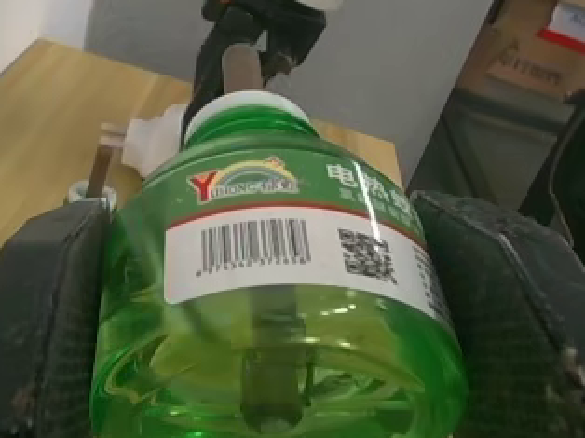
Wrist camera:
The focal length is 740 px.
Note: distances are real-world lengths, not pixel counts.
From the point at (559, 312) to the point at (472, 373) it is 0.6 in.
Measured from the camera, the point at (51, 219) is 3.3 in away.
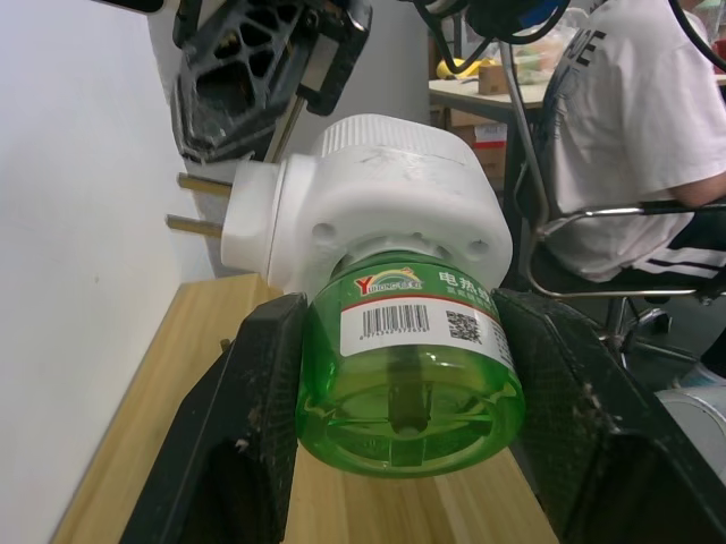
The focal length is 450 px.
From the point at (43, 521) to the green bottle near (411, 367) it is 13.1 in.
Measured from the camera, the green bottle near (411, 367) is 2.7 in away.
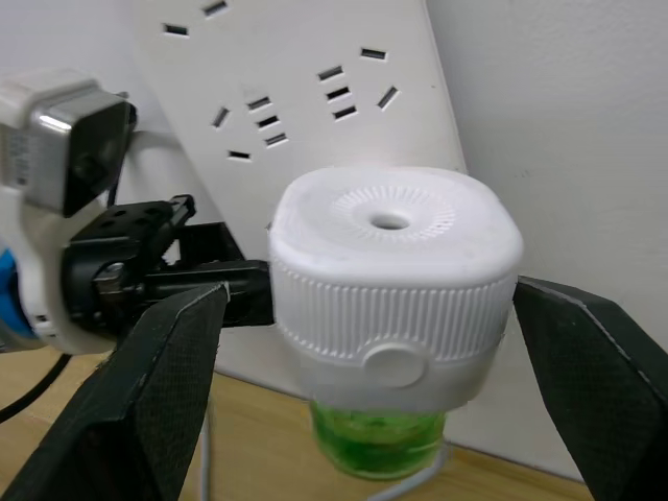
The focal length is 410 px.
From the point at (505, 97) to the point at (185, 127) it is 4.8 in.
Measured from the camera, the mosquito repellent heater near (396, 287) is 3.0 in away.
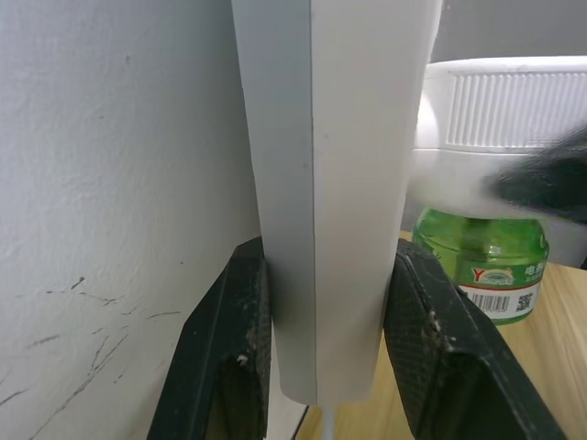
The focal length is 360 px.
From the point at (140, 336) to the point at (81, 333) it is 0.7 in.
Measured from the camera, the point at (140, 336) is 3.8 in away.
